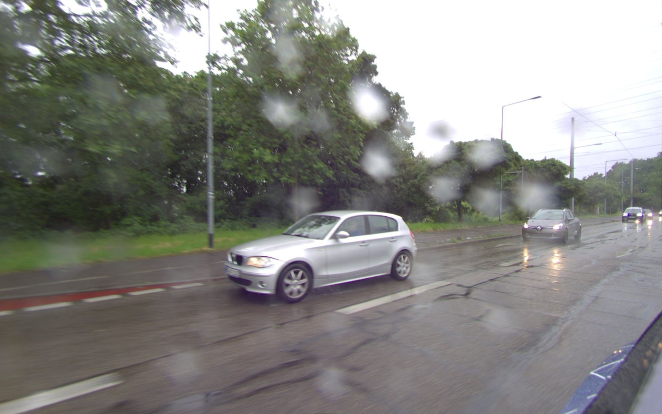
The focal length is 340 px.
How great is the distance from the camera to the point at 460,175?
21538mm

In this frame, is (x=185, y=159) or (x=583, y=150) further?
(x=583, y=150)

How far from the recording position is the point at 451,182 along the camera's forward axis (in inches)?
850

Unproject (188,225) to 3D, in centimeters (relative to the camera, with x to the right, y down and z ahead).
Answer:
(-555, 85, 1373)

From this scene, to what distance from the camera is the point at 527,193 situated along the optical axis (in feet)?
95.4

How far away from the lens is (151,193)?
16.5m

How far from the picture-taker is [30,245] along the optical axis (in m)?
9.41

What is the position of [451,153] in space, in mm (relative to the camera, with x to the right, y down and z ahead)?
(8045, -3077, 21996)

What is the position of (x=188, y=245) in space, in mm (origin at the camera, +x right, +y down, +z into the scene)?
(-4008, 1188, 9946)

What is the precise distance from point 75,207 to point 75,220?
1.79ft

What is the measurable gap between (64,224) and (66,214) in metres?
0.81

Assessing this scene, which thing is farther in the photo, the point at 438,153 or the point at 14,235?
the point at 438,153

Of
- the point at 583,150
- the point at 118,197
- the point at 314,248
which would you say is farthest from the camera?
the point at 583,150

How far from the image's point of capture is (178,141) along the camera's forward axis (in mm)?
20159

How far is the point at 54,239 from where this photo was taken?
11.2m

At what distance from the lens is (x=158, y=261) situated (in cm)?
851

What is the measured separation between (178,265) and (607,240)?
1742 cm

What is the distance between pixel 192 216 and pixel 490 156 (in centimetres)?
1728

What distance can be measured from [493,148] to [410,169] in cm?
600

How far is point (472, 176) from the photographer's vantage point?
22.4 meters

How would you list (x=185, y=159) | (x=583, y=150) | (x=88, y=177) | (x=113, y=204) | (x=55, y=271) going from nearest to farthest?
(x=55, y=271), (x=88, y=177), (x=113, y=204), (x=185, y=159), (x=583, y=150)

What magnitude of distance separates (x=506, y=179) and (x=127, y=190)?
27.3 m

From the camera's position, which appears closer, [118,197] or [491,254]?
[491,254]
